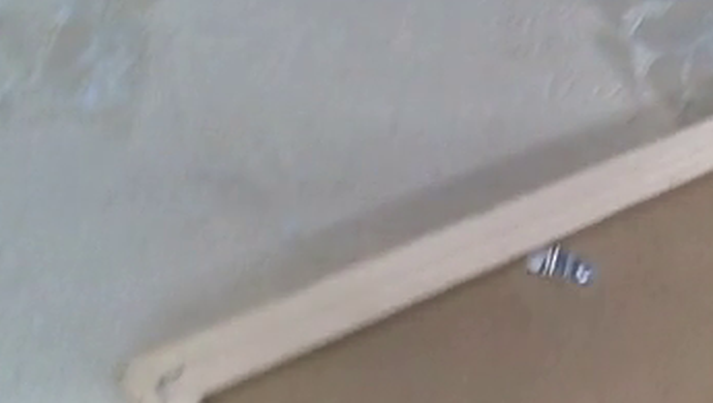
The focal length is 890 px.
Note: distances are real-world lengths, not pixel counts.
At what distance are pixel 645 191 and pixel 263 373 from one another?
12.5 cm

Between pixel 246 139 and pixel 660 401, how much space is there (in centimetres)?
14.5

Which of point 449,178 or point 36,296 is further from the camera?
point 449,178

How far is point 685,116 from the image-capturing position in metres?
0.278

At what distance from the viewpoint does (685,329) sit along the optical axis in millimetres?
264

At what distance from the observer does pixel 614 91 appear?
0.898 ft

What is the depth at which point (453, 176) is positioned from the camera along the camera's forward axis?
0.260 m

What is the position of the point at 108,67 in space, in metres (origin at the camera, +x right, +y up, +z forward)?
(-0.062, 0.033, 0.244)

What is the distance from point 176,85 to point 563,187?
0.361 feet

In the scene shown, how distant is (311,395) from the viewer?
242 mm

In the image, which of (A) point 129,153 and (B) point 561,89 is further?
(B) point 561,89

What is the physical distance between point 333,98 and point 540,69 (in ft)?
0.210

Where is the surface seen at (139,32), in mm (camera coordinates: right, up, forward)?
(-54, 43, 247)

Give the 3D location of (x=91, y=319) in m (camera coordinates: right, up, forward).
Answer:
(-0.066, -0.030, 0.236)

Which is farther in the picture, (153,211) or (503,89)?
(503,89)

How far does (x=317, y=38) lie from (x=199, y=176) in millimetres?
50

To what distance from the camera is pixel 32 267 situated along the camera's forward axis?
0.771ft

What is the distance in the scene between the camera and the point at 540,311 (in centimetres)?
25.6

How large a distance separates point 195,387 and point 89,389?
25mm

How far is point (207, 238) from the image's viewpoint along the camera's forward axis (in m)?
0.244

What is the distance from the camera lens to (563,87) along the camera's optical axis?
270mm
